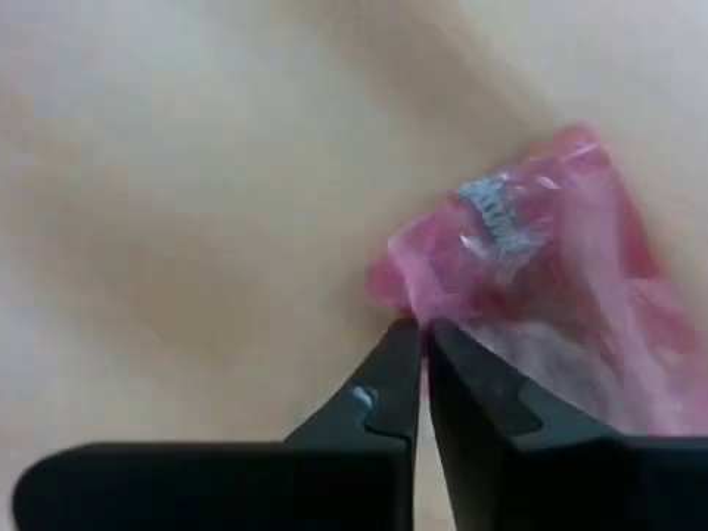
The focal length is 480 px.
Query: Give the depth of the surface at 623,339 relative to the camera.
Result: approx. 10.7 centimetres
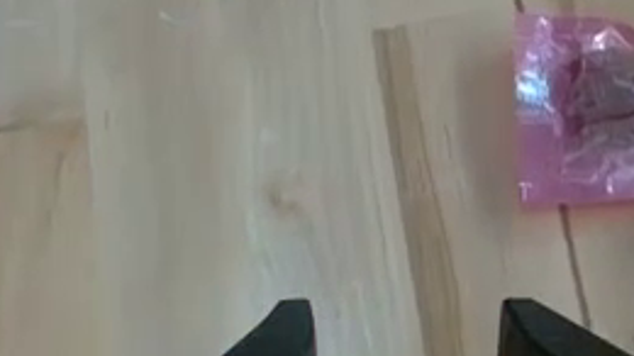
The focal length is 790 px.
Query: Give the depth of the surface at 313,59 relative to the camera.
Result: approx. 23.6 centimetres
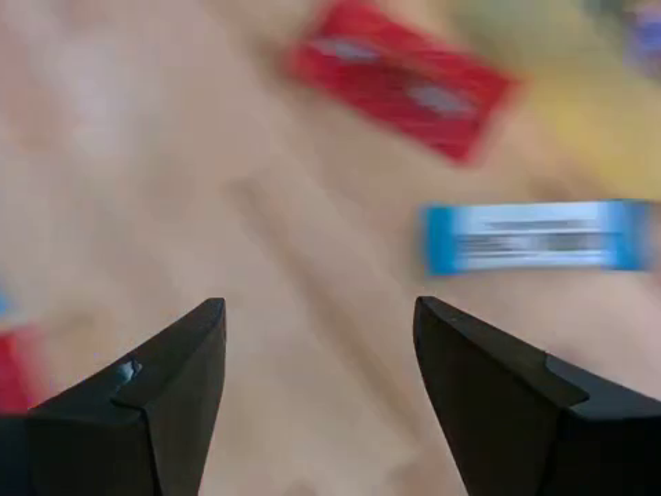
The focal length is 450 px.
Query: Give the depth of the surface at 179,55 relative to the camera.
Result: approx. 24.2 centimetres
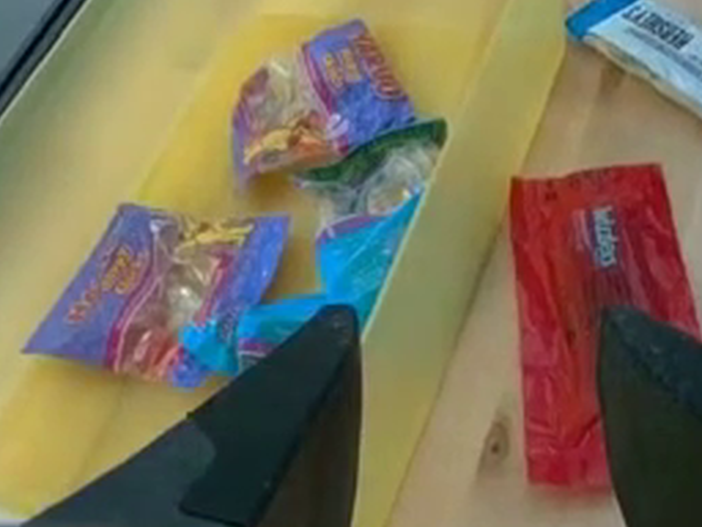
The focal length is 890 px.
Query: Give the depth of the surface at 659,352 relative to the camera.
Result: approx. 9.0 centimetres
